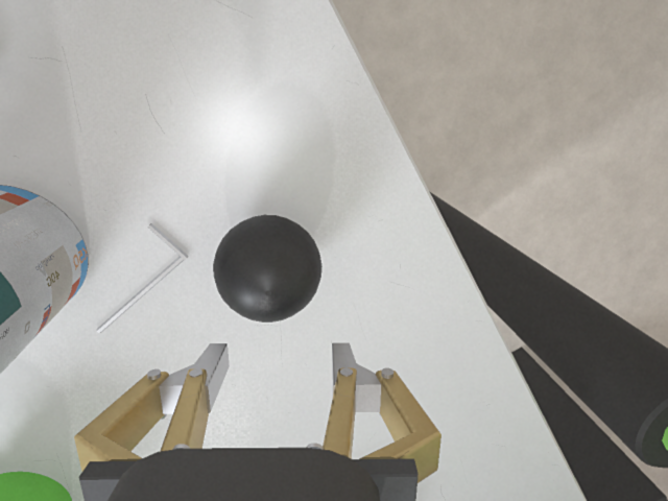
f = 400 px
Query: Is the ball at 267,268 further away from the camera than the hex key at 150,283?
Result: no
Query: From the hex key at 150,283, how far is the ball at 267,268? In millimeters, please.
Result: 91 millimeters
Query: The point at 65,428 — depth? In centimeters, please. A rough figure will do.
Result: 27 centimeters
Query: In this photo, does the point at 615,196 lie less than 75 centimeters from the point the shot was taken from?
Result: no
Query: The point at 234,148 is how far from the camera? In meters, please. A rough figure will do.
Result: 0.22 meters
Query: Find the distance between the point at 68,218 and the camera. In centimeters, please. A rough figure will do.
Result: 21 centimeters
